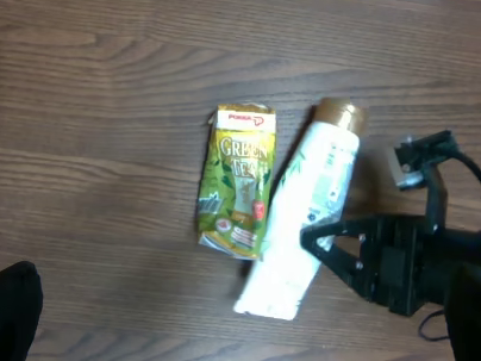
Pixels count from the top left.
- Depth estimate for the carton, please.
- Roughly 33.9 cm.
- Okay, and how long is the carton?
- 13.2 cm.
